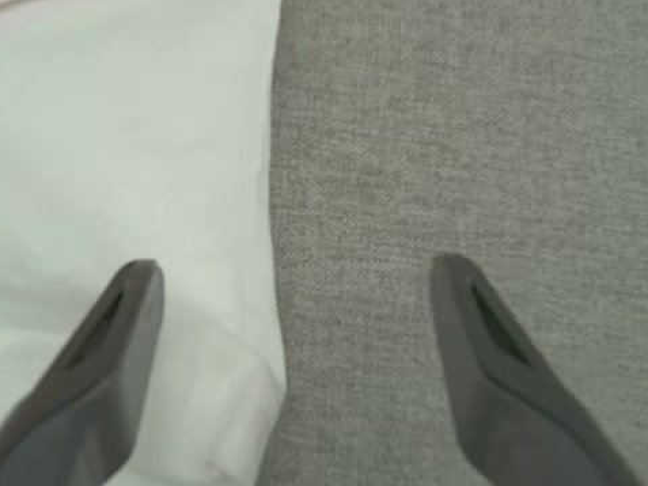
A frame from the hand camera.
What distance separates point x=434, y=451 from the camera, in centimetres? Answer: 12.7 cm
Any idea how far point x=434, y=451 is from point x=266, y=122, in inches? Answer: 2.8 in
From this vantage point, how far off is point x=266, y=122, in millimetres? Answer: 135 mm
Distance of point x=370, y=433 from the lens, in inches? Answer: 5.0 in
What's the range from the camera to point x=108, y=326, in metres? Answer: 0.092 m
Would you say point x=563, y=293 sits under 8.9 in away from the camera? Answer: Yes
